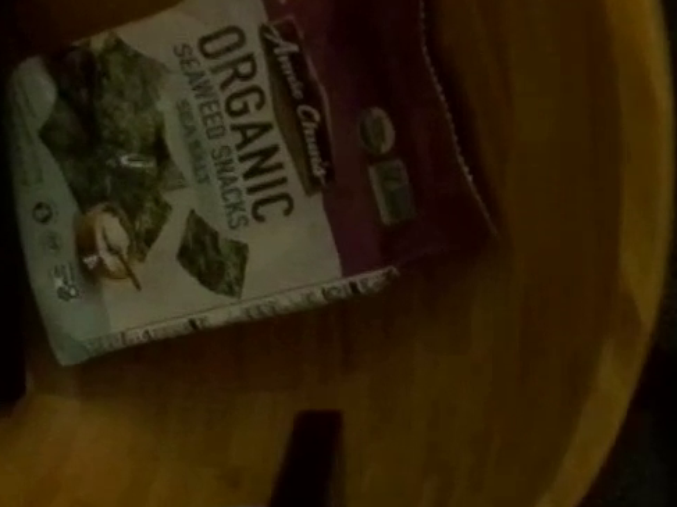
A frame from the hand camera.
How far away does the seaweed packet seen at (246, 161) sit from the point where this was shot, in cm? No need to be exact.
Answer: The depth is 28 cm.
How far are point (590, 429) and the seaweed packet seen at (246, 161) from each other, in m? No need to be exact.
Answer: They're about 0.14 m apart.
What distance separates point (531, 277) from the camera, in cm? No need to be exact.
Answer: Close to 26 cm.
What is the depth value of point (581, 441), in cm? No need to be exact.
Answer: I'd estimate 18 cm.
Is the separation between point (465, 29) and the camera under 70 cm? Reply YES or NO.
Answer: YES.
